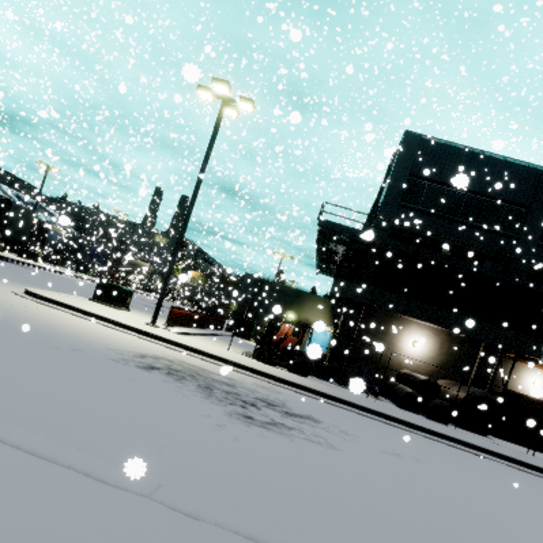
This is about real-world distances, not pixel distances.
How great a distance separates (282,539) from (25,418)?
330 centimetres

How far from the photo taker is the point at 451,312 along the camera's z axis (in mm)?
24112

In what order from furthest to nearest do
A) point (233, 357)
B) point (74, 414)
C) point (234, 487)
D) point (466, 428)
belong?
1. point (466, 428)
2. point (233, 357)
3. point (74, 414)
4. point (234, 487)

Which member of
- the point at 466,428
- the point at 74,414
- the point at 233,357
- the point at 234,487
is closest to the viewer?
the point at 234,487

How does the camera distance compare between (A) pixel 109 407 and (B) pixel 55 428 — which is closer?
(B) pixel 55 428

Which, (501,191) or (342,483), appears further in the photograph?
(501,191)

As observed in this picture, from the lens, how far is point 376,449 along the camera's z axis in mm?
9194

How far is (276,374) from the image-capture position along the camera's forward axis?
14.9 m

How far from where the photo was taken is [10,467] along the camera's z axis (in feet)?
9.95

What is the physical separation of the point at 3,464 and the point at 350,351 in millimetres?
23798

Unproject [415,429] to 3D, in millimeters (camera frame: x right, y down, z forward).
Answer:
(4801, 5303, 13929)

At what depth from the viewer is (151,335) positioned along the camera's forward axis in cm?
1530

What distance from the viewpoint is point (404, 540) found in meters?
4.65

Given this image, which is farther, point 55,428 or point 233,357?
point 233,357

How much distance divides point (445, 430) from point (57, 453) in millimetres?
14577

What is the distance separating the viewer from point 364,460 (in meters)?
7.84

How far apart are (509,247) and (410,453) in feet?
64.4

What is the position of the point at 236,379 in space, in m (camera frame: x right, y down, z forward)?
(-1.07, 3.31, 12.80)

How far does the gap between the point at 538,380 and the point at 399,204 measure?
1280 cm

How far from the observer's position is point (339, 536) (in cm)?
420

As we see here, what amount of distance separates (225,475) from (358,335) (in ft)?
71.1

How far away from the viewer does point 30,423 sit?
460 cm

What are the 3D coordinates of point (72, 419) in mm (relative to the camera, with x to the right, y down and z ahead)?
(-2466, 1859, 5150)
